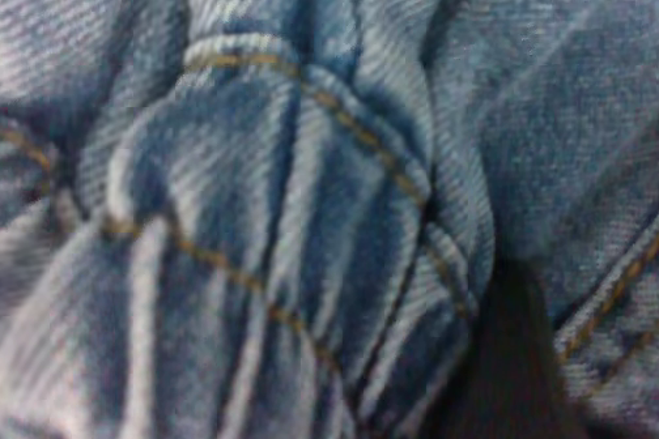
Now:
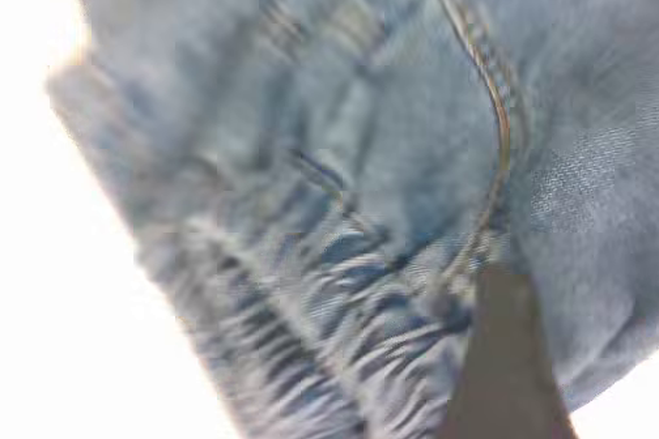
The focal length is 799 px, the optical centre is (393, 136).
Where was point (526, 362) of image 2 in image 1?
on the gripper
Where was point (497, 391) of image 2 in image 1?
on the gripper
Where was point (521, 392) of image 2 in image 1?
on the gripper
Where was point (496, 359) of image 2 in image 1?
on the gripper
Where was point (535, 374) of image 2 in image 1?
on the gripper
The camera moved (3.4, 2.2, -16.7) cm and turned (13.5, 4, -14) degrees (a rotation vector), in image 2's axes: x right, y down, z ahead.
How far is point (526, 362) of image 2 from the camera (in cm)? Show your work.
Match in image 1: it moves with the camera, so can't triangulate
Estimated depth ≈ 9.6 cm
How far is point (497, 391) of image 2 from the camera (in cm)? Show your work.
Match in image 1: it moves with the camera, so can't triangulate
Estimated depth ≈ 9.0 cm
